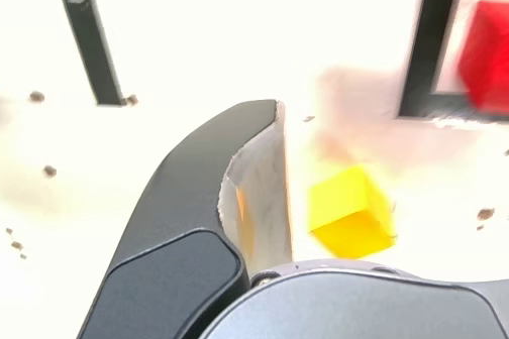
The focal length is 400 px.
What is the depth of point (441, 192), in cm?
26.8
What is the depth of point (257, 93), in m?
0.236
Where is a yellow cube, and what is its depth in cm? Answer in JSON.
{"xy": [350, 216], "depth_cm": 24.0}
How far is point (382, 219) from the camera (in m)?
0.250
